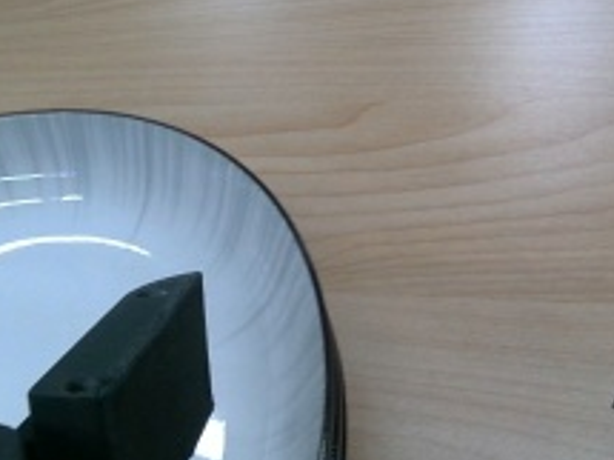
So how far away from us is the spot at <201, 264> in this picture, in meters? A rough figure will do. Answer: 0.17
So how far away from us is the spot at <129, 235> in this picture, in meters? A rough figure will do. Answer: 0.18
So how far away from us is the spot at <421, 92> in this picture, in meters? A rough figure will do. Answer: 0.23
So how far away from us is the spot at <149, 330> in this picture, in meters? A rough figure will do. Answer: 0.08
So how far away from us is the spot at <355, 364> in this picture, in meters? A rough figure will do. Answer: 0.17
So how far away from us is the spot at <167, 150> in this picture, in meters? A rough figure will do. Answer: 0.17
